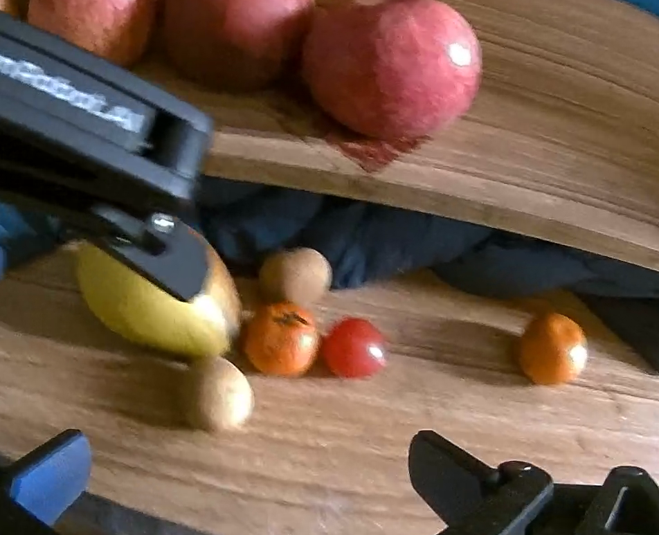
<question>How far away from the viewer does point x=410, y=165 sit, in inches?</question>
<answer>7.9 in from the camera.</answer>
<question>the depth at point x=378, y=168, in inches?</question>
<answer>That's 7.7 in.</answer>
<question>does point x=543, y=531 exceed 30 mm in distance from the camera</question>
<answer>Yes</answer>
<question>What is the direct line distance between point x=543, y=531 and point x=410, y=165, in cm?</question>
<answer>That's roughly 14.8 cm.</answer>
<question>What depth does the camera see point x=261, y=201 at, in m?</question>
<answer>It's about 0.223 m away.</answer>
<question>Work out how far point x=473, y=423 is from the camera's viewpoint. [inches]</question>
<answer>Roughly 8.0 in from the viewpoint.</answer>
